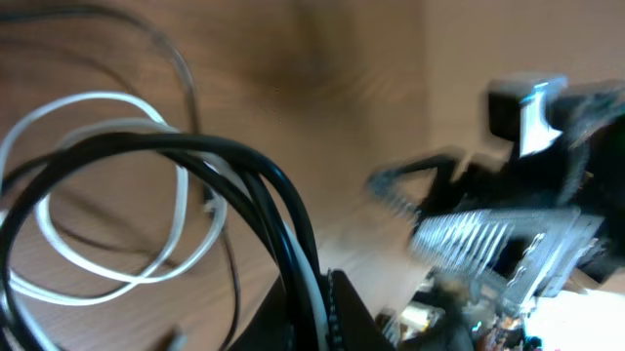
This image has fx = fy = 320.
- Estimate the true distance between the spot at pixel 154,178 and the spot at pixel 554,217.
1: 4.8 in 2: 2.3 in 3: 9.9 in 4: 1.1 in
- 3
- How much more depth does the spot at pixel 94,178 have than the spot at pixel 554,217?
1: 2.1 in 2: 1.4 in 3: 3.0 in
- 2
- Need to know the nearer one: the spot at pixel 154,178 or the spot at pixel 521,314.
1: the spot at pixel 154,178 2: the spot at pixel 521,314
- 2
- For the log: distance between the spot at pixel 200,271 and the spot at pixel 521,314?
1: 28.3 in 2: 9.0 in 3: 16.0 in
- 2
